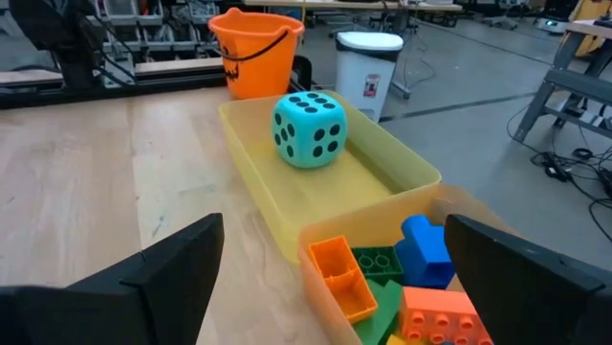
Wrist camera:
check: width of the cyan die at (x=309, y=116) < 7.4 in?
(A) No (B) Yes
(B)
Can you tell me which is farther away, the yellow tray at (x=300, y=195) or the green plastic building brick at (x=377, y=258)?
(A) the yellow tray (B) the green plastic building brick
(A)
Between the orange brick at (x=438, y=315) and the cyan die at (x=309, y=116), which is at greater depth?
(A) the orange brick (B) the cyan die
(B)
